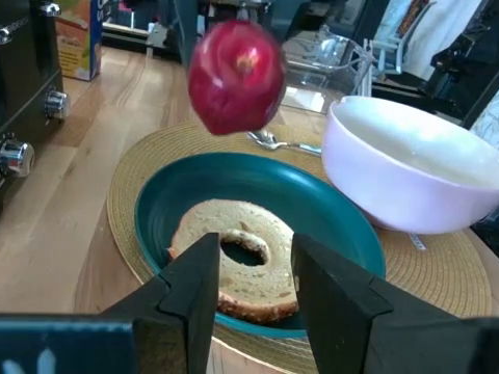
The TCP must translate sideways to align with the small metal spoon, by 4 cm to the right.
Along where the gripper points, the separation between its tips and the bagel is 9 cm.
Aligning the fingers with the bagel, as seen in the wrist camera, takes a vertical move of 8 cm down.
Along where the gripper points, the separation between its tips and the small metal spoon is 34 cm.
